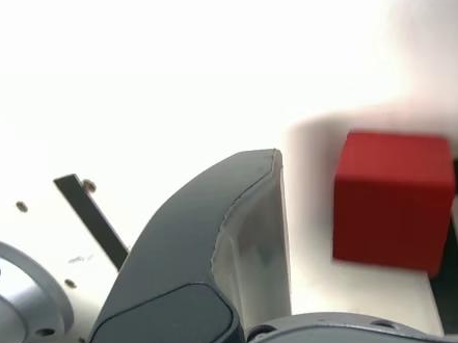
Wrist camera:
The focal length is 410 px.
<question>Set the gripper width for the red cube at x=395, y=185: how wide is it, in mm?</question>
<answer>About 38 millimetres, judging by the image.</answer>
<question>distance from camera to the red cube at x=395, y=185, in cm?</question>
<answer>It's 13.4 centimetres away.</answer>
